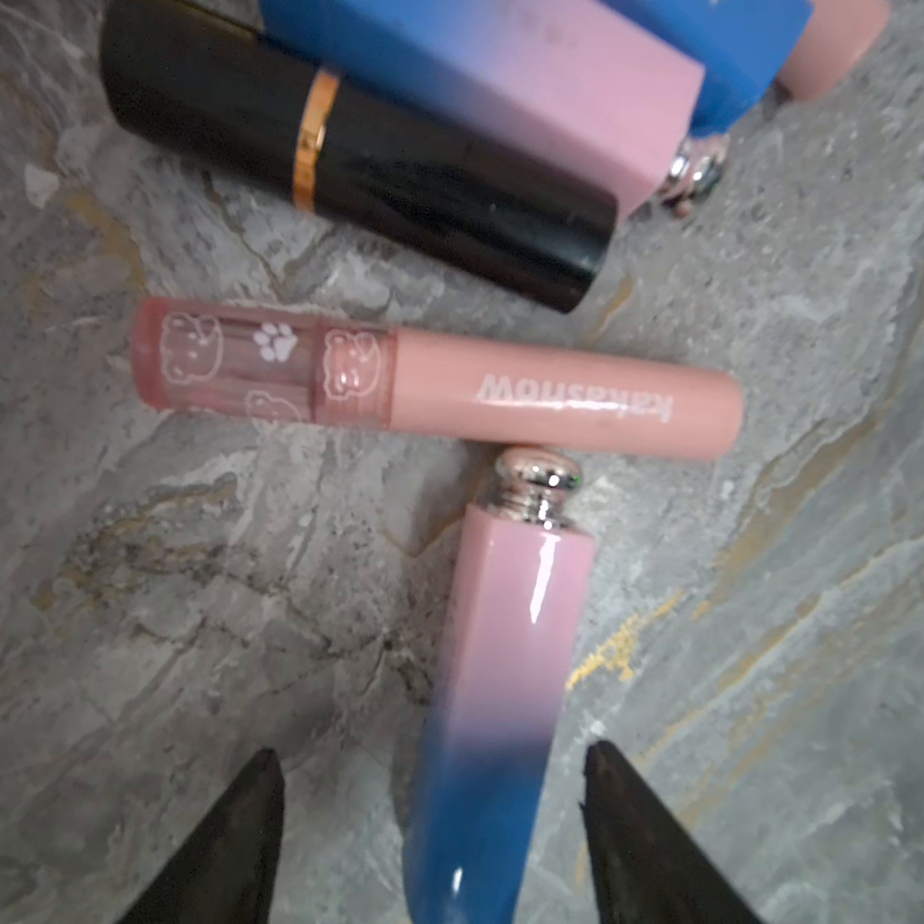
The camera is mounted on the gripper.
Q: Is the peach gloss tube at <507, 391> beyond where the jaws end up after a 0.009 m advance along their pointing direction? True or false?
A: True
Q: Q: how far are the fingertips from the stray pink-and-blue tube at <507, 641>? A rough figure will do.
A: 0.03 m in a straight line.
Q: Looking at the gripper, is the peach gloss tube at <507, 391> off to its left or its right?
A: My answer: right.
Q: Is the peach gloss tube at <507, 391> higher or lower than the gripper's aim point in the wrist camera, and by what distance? A rough figure will do.
A: Shift 0.06 m up to line up.
